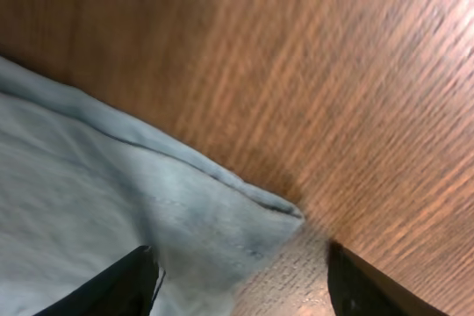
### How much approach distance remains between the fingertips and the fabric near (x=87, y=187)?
0.4 in

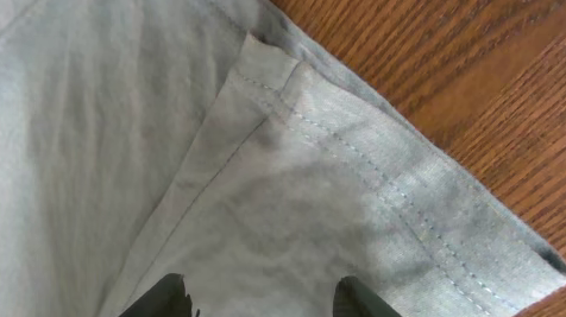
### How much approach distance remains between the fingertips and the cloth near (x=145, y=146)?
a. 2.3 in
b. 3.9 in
b

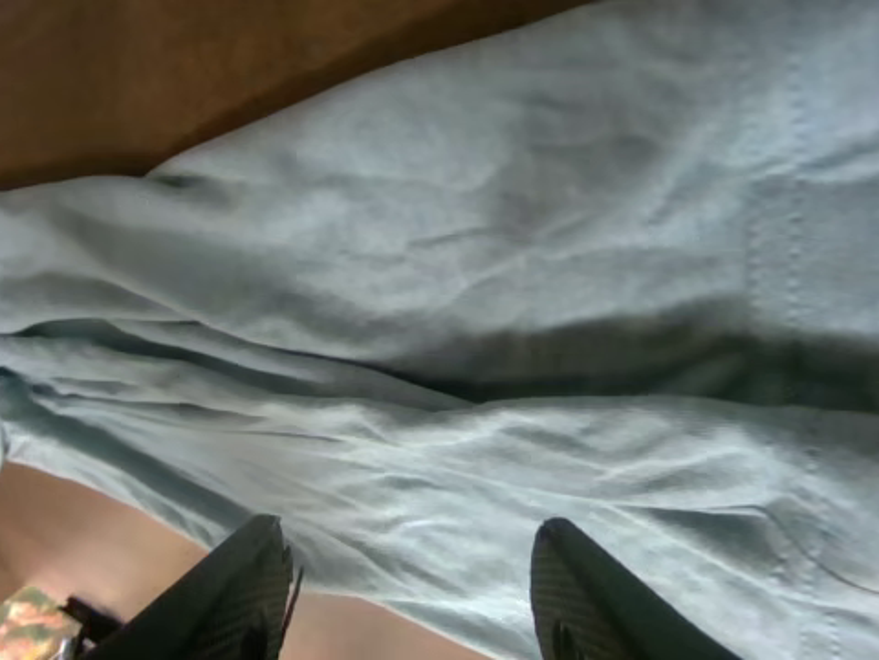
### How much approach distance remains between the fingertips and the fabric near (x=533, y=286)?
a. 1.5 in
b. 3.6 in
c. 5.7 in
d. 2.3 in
d

